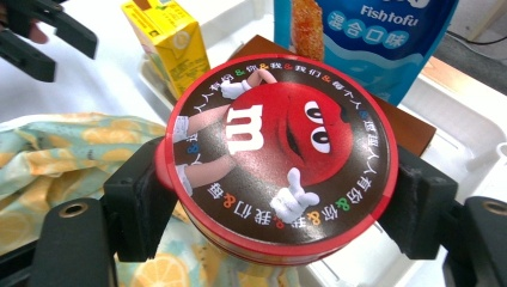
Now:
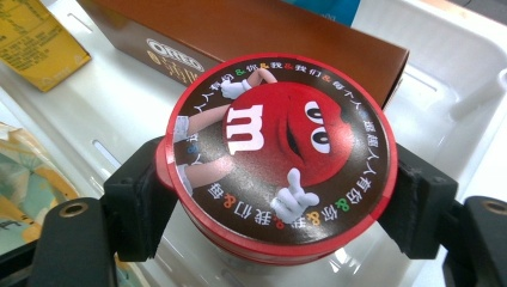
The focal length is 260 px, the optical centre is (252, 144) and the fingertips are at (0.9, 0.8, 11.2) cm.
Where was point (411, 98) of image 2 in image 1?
[439, 152]
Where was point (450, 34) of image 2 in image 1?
[469, 113]
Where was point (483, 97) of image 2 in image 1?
[487, 158]
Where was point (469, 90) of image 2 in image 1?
[481, 151]
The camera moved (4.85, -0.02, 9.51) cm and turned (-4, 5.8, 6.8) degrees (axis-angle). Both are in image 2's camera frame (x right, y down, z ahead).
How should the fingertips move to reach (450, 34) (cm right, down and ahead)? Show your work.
Match in image 1: (469, 113)
Lens distortion: small
With the camera's turn undone = (469, 113) rotated by (4, -5.8, -6.8) degrees = (424, 75)
Shift in y = 75 - 34 = 41 px
Pixels from centre = 75 - 144 = -69 px
Depth = (focal length · move down - pixels from centre · move ahead) / shift = (260 · (-0.02) - (-69) · 9.51) / 41 = (-5.2 - (-656.19)) / 41 = 650.99 / 41 = 15.9 cm
Right of the camera = (x - centre x) · depth / focal length = (450 - 252) · 15.9 / 260 = 12.1 cm
Down from the camera = (y - centre y) · depth / focal length = (34 - 144) · 15.9 / 260 = -6.7 cm
From the fingertips = (right, down, depth) - fingertips = (12.1, -6.7, 15.9) - (0.9, 0.8, 11.2) = (11.2, -7.5, 4.7) cm
If I closed now, would that point be between the fingertips? no
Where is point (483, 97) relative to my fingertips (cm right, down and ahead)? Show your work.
Match in image 1: (487, 158)
Lens distortion: small
With the camera's turn undone = (487, 158) rotated by (4, -5.8, -6.8) degrees = (443, 115)
Shift in x = 443 - 483 = -40 px
Pixels from centre = 443 - 252 = 191 px
Depth = (focal length · move right - pixels from centre · move ahead) / shift = (260 · 4.85 - 191 · 9.51) / (-40) = (1261 - 1816.41) / (-40) = -555.41 / (-40) = 13.9 cm
Right of the camera ≈ 12.5 cm
Down from the camera ≈ -2.5 cm
From the fingertips = (right, down, depth) - fingertips = (12.5, -2.5, 13.9) - (0.9, 0.8, 11.2) = (11.6, -3.3, 2.7) cm
If I closed now, would that point be between the fingertips? no
